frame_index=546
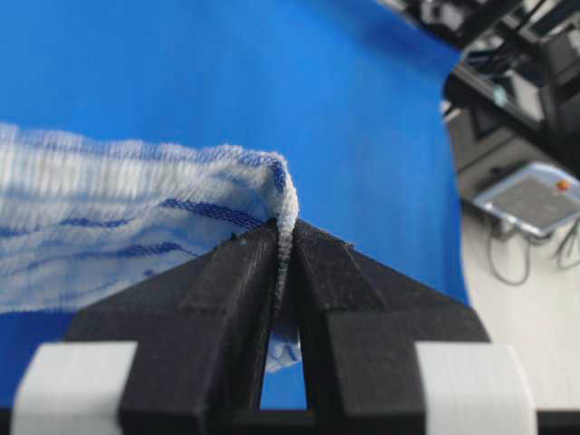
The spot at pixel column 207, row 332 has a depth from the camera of 8.8 centimeters.
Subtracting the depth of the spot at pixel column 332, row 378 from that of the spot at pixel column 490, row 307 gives 128.0 centimeters.
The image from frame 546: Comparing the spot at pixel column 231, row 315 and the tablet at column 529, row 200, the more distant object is the tablet at column 529, row 200.
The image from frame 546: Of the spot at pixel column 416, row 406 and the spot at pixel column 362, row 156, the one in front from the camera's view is the spot at pixel column 416, row 406.
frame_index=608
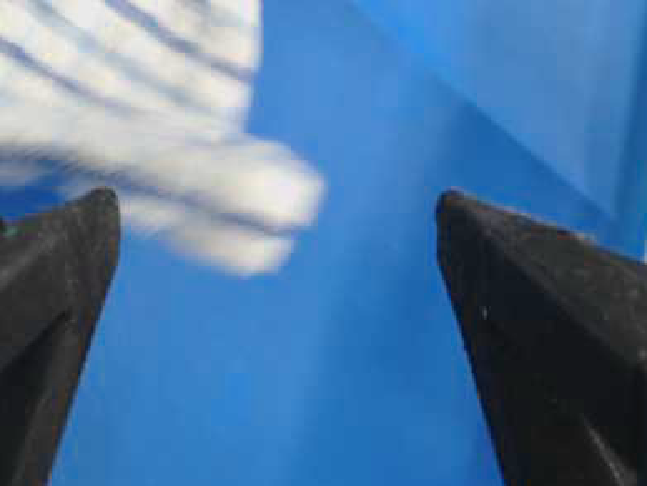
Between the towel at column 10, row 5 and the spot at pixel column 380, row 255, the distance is 13.3 centimeters.
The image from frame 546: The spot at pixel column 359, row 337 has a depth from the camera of 8.8 centimeters.
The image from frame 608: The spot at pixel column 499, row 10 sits 38.0 centimeters from the camera.
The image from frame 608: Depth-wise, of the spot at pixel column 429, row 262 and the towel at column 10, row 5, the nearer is the towel at column 10, row 5.
